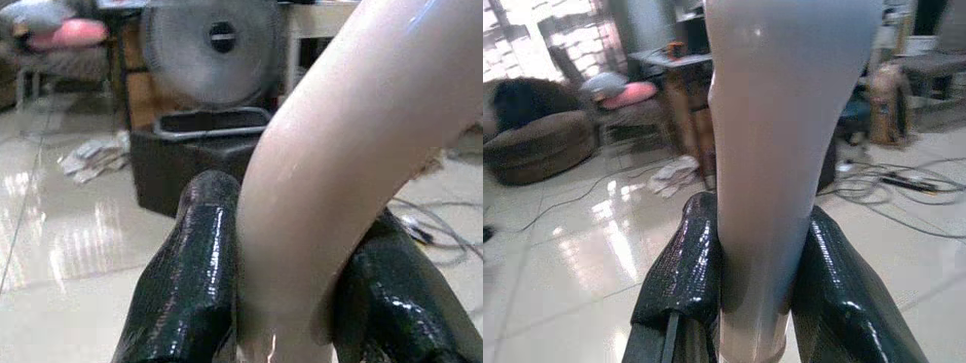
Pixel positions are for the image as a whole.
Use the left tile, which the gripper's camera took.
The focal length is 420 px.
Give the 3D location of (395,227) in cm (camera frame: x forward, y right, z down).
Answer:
(7.0, 2.6, 0.8)

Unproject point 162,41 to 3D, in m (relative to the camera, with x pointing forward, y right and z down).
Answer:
(1.115, -0.216, -0.382)

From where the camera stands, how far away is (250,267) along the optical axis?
69 mm

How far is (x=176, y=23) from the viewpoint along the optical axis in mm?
1109

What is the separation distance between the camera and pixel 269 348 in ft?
0.253

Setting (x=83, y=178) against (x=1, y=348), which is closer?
(x=1, y=348)

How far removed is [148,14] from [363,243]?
1.155 meters

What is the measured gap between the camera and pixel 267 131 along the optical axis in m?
0.068

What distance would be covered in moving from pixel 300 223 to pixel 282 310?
1.8cm

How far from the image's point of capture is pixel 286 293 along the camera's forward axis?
0.226ft

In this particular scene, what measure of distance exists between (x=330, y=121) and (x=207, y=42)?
1.158 m

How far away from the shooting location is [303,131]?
60mm

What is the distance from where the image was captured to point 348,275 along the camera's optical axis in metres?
0.066

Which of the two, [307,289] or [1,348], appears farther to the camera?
[1,348]

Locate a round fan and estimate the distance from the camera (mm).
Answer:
(213, 38), 1143 mm

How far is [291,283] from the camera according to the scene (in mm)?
68

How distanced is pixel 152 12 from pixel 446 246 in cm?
109.1
